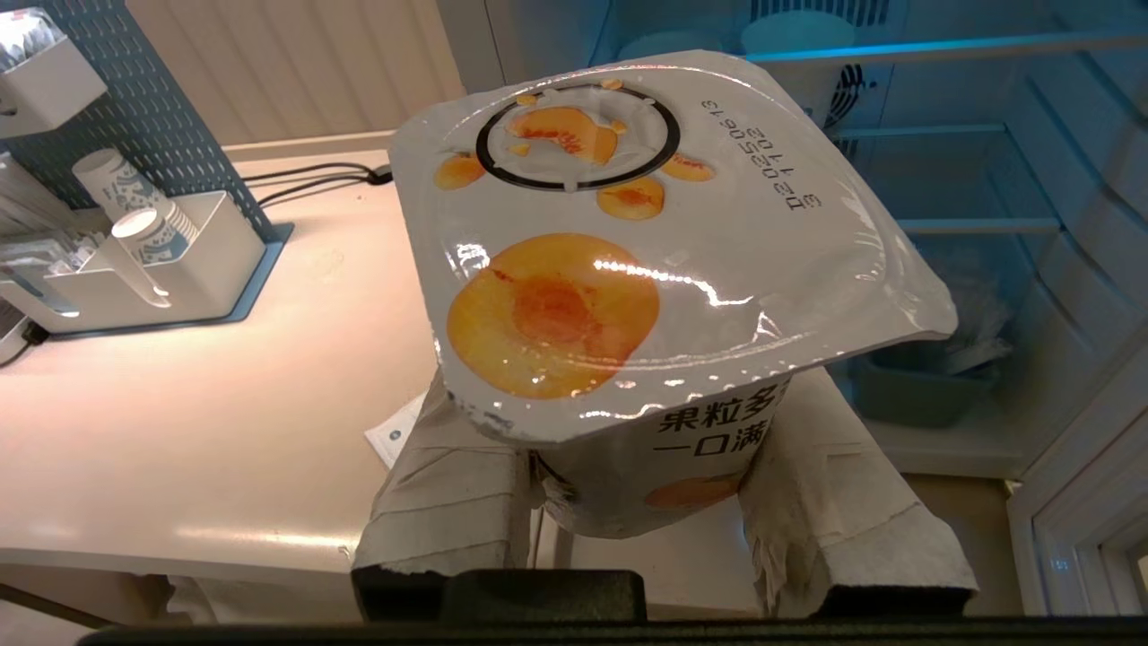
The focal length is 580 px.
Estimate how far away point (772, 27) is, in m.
0.409
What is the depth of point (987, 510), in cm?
45.5
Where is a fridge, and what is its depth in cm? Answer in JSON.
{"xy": [982, 117], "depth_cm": 44.5}
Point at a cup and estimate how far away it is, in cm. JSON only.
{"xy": [113, 180], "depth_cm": 69.1}
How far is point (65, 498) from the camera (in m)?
0.610
